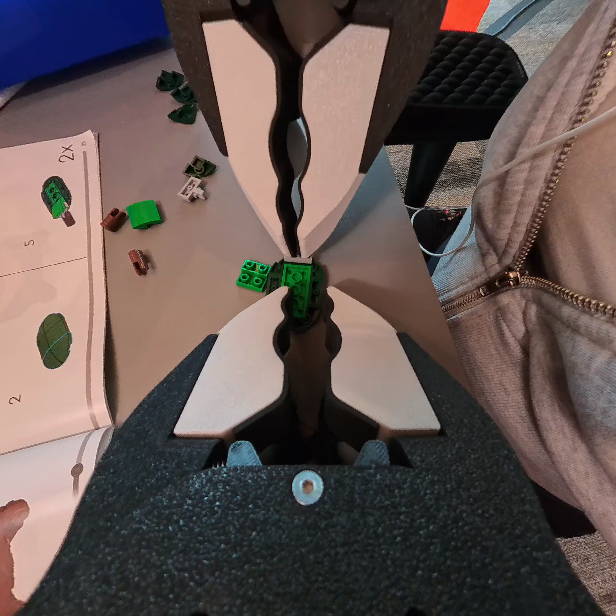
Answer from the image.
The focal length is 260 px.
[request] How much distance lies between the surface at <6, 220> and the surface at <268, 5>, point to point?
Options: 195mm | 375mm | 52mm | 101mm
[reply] 195mm
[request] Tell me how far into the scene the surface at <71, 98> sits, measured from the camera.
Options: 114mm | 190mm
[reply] 190mm
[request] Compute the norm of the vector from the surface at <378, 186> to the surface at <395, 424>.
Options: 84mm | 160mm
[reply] 160mm
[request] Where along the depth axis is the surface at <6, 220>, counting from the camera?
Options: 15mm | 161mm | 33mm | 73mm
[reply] 161mm
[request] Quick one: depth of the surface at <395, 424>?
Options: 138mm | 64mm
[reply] 64mm
